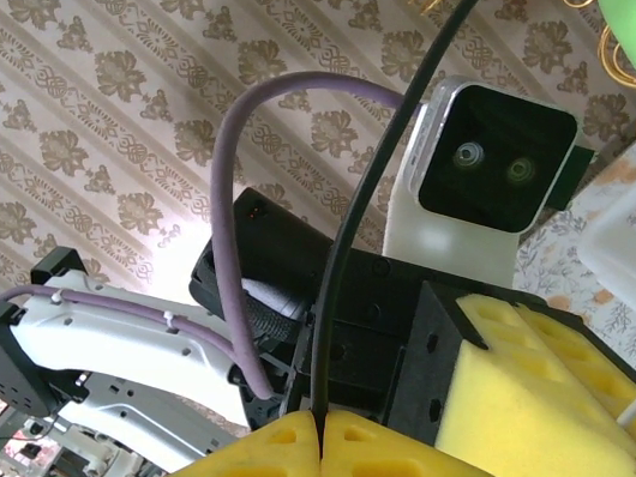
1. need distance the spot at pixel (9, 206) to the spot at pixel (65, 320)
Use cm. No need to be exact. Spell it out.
forty-eight centimetres
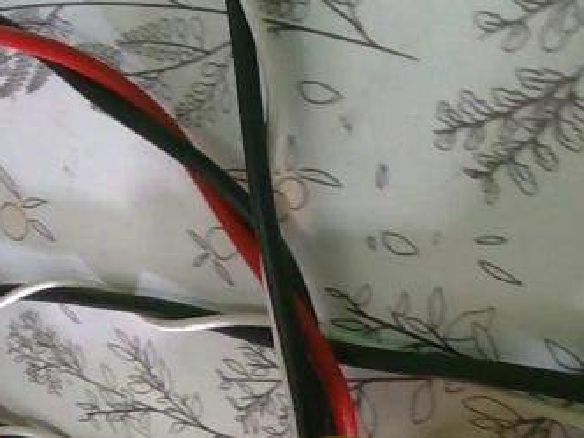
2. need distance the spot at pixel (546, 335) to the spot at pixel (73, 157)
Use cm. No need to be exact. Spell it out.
nine centimetres
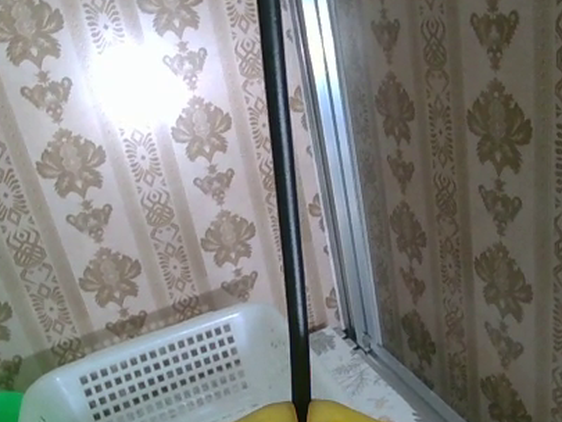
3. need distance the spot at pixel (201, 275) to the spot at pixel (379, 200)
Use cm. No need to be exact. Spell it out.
twenty-three centimetres
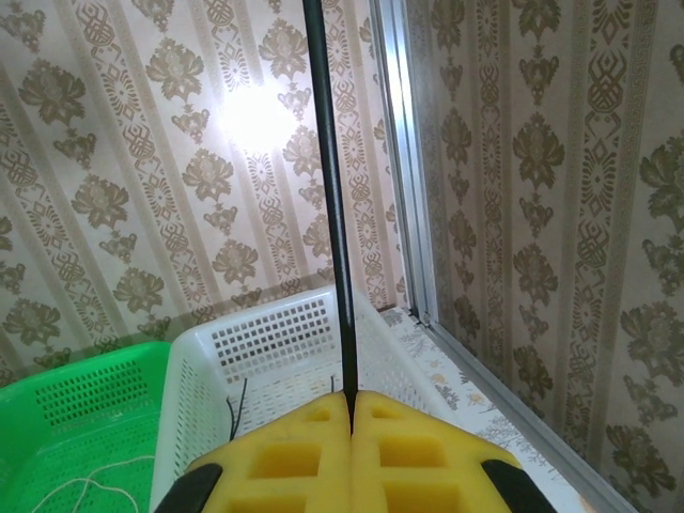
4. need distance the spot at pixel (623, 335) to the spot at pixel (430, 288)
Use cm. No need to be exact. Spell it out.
thirty-seven centimetres
